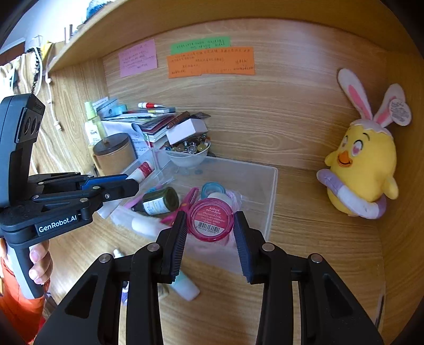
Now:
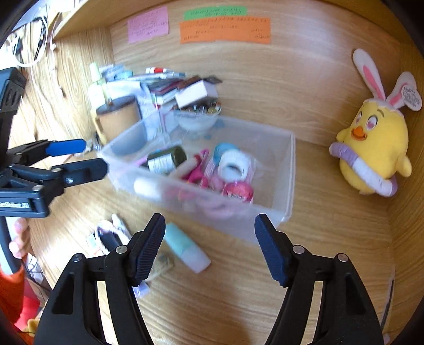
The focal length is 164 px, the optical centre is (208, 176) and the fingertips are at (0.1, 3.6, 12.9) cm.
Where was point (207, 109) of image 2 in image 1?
[196, 146]
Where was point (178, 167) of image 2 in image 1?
[170, 207]
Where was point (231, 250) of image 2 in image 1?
[219, 281]
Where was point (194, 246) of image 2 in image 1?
[185, 278]
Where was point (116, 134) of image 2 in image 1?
[113, 172]
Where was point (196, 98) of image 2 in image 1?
[186, 136]
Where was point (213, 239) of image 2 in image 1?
[203, 271]
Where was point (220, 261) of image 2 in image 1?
[209, 290]
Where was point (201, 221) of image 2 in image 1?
[192, 255]
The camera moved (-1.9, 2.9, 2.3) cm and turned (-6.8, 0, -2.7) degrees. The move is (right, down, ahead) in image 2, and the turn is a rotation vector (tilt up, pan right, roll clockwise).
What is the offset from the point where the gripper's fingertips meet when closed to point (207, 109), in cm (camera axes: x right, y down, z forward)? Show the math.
In image 1: (196, 146)
Lens distortion: too large to triangulate
Estimated depth ≈ 32.9 cm
Right of the camera ≈ -0.3 cm
Down from the camera ≈ -14.2 cm
Offset = (right, down, depth) - fingertips = (-0.3, -14.2, 32.9) - (0.1, 3.6, 12.9) = (-0.4, -17.8, 20.0) cm
Between the fingers? no
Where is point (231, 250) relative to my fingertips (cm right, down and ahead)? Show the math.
In image 1: (219, 281)
Lens distortion: too large to triangulate
Estimated depth ≈ 17.7 cm
Right of the camera ≈ 2.7 cm
Down from the camera ≈ 8.7 cm
Offset = (right, down, depth) - fingertips = (2.7, 8.7, 17.7) - (0.1, 3.6, 12.9) = (2.6, 5.1, 4.8) cm
Between the fingers? no
